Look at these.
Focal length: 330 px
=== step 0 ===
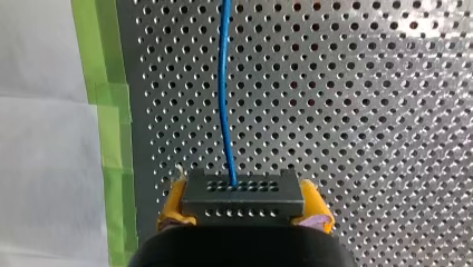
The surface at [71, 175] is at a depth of 448mm.
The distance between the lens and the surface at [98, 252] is 482mm.
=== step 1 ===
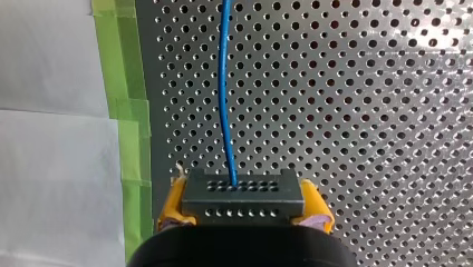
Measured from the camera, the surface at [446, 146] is 380mm away.
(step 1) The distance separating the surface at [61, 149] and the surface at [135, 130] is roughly 112mm.
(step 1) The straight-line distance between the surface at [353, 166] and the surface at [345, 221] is 76mm.
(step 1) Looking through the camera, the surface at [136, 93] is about 404mm away.
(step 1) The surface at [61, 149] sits 447mm from the camera.
